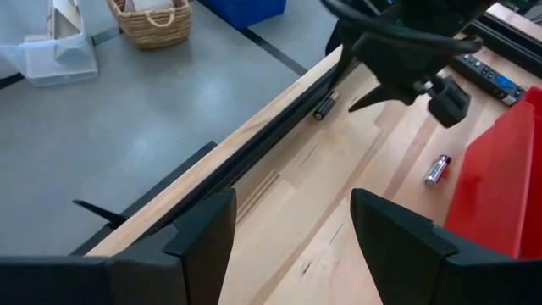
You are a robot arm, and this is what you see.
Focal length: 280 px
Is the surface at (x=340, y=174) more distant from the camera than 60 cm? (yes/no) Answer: No
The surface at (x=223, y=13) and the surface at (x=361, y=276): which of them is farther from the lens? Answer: The surface at (x=223, y=13)
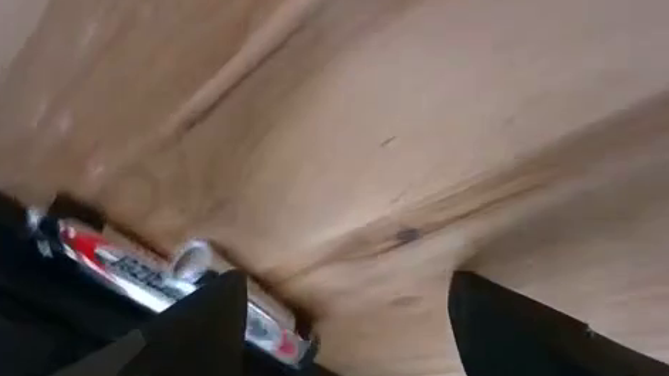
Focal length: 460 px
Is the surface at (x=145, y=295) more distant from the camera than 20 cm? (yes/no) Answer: No
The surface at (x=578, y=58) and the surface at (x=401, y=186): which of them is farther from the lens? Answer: The surface at (x=401, y=186)
